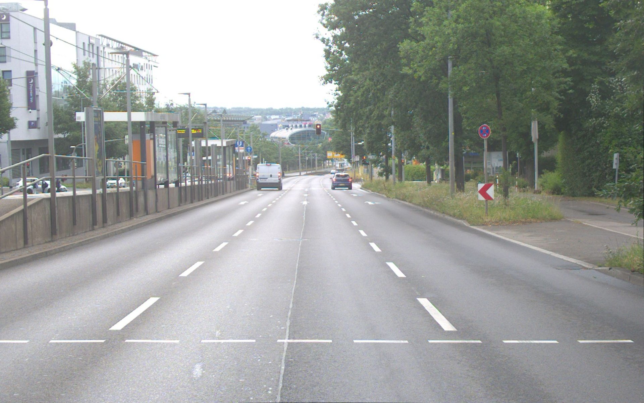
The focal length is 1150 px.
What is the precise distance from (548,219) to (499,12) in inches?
253

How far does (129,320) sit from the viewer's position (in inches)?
486

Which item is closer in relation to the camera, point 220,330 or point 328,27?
point 220,330

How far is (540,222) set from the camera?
3464 cm

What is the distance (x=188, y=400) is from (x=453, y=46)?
29.2 metres

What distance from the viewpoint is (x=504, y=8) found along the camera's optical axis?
37.1 meters

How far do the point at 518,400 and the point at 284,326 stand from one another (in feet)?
13.9

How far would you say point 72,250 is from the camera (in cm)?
2302

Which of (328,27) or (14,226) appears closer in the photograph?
(14,226)

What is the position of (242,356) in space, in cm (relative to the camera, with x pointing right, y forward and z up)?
(-67, 992, -136)

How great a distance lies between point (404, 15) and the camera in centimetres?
4426

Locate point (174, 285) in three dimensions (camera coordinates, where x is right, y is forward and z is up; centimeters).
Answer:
(-201, 1594, -121)

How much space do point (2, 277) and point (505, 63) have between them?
73.7 feet

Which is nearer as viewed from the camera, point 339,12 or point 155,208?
point 155,208

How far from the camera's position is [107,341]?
424 inches

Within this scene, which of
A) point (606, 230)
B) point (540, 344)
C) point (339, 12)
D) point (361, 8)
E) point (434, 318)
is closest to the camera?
point (540, 344)

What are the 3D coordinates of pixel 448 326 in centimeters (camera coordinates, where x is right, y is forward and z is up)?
(134, 1197, -133)

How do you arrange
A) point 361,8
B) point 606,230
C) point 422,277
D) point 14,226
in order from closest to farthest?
point 422,277, point 14,226, point 606,230, point 361,8

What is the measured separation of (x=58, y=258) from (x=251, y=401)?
13724 mm

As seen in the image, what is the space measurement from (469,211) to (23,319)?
25827 mm

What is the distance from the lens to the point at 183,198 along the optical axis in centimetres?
4651

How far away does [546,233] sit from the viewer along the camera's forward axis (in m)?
29.7

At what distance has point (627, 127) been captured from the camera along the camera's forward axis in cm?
4733
